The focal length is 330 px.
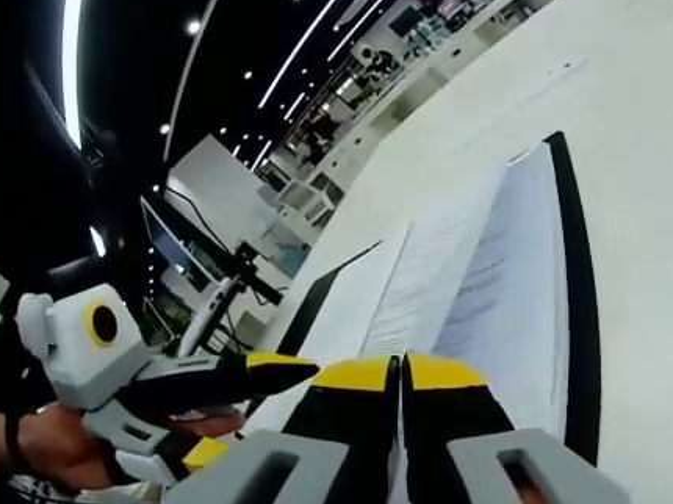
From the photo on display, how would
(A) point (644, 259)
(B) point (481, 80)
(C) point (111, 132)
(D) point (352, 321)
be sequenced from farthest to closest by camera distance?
(C) point (111, 132) → (B) point (481, 80) → (D) point (352, 321) → (A) point (644, 259)

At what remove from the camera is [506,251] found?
21.0cm

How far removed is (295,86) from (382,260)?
5932 mm

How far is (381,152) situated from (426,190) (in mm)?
604

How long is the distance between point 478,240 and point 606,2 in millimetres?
520

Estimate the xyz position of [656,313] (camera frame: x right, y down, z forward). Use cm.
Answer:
(13.9, 3.4, 9.4)

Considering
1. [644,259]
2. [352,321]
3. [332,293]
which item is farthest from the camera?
[332,293]

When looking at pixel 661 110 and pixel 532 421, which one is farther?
pixel 661 110

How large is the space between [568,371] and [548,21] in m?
0.762

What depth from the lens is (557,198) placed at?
0.196m

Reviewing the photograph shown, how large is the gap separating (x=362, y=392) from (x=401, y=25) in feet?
19.683

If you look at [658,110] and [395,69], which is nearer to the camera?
[658,110]

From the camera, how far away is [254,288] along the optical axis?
822 millimetres

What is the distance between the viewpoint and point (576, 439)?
96 mm

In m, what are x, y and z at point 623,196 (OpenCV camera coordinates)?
(0.173, -0.029, 0.144)

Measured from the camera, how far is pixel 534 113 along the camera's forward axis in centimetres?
30.8

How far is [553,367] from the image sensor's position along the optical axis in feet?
0.403

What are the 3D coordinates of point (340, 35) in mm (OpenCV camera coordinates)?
(-66, -3957, 5176)

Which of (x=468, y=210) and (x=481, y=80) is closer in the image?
(x=468, y=210)

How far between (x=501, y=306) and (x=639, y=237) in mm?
93

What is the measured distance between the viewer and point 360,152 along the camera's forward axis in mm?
2747

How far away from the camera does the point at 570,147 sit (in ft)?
0.714

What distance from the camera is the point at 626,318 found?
109 millimetres
